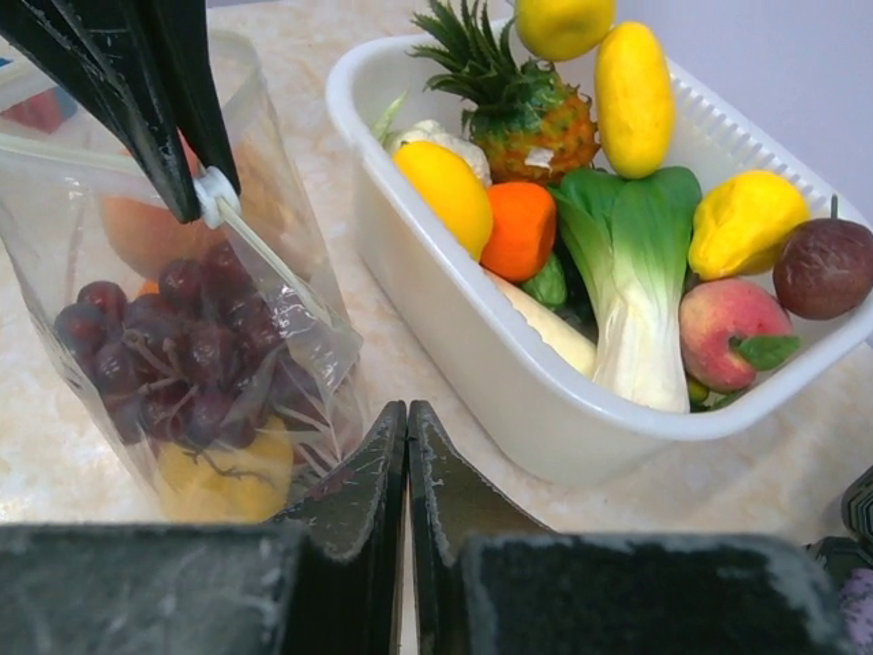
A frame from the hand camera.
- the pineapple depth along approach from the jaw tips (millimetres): 325
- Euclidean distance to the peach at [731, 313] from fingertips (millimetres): 290
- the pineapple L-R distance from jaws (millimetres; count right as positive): 82
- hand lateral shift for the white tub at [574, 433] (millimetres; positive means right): 85
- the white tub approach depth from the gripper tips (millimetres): 82
